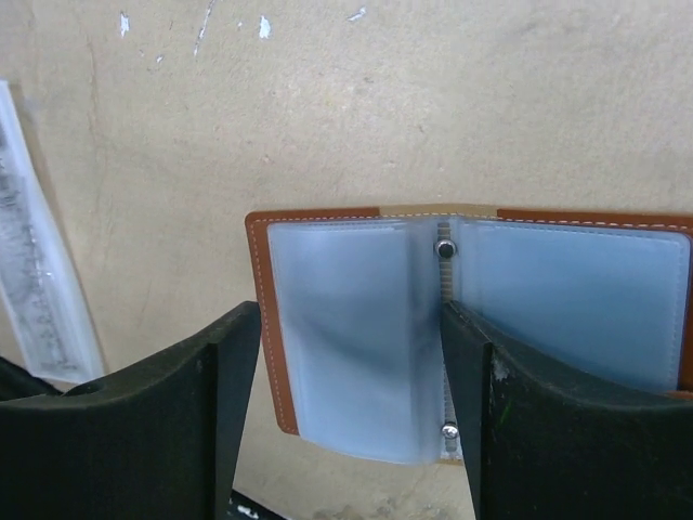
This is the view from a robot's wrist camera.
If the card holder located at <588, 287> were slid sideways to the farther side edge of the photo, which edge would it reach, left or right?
left
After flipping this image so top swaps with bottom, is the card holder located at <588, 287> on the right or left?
right
